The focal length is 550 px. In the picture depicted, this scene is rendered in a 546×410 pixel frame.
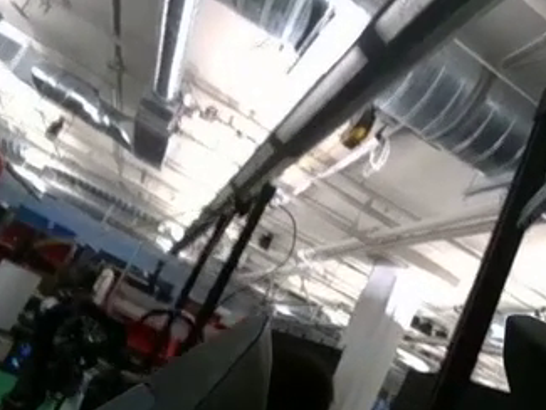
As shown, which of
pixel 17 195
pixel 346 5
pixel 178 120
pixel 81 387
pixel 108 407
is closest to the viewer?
pixel 108 407

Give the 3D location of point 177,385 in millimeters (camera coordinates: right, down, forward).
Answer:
(-13, 24, 73)

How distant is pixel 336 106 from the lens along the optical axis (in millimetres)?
2218

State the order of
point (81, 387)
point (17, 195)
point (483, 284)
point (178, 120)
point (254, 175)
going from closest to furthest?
point (483, 284) → point (81, 387) → point (254, 175) → point (178, 120) → point (17, 195)

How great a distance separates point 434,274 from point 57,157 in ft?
13.30

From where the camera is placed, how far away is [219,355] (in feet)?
0.27

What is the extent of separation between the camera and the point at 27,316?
2.37 meters

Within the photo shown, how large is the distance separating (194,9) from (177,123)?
5.677 feet

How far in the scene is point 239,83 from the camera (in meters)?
3.98

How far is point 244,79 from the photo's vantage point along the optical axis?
12.856 ft

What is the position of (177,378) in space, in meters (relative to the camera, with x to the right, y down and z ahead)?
(-0.013, 0.024, 0.076)

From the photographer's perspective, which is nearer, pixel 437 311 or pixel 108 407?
pixel 108 407

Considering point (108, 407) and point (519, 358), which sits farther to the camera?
point (519, 358)

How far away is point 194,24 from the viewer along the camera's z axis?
3.56m

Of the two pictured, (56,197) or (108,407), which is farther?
(56,197)

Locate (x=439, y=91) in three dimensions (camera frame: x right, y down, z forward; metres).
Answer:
(0.761, -0.518, 2.448)

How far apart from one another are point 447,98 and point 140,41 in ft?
8.75

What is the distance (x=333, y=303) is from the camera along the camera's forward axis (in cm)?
596.3

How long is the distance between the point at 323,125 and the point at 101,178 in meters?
4.12

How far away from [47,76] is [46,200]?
1.30 m

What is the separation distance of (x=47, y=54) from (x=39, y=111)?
0.88 metres

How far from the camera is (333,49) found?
2573mm

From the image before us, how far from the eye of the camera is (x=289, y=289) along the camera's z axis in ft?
19.66
